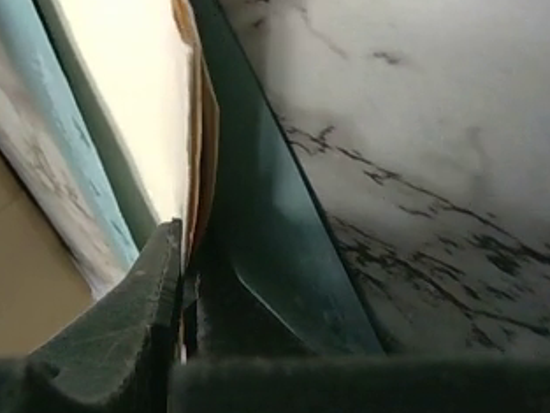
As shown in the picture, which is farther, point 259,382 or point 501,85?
point 501,85

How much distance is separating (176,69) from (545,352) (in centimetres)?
6.1

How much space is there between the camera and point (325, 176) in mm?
90

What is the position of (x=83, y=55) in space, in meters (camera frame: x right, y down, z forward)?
(-0.041, -0.032, 0.141)

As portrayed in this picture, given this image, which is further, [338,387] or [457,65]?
[457,65]

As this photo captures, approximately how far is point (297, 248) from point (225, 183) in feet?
0.06

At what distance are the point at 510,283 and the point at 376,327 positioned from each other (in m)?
0.04

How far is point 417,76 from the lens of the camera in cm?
6.2

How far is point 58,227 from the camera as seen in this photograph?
0.47 metres

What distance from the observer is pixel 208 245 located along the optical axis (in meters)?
0.13

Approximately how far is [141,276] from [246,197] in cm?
2.1

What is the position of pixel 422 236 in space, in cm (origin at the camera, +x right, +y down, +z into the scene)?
(1.7, 0.3, 8.0)

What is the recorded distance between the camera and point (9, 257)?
1.575 ft

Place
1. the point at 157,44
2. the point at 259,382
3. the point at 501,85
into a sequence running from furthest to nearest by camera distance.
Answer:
1. the point at 157,44
2. the point at 501,85
3. the point at 259,382

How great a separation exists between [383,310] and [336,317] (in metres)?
0.01

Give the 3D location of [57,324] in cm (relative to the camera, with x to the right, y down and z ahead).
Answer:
(-16.2, 8.7, 50.8)

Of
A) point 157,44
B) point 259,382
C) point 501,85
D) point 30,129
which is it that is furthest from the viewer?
point 30,129

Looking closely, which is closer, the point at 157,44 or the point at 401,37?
the point at 401,37

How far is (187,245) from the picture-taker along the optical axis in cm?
12.1

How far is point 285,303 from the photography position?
0.13 meters

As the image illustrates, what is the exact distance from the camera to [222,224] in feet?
0.44

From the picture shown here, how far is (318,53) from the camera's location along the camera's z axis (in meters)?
0.07

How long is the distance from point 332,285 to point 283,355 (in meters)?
0.03
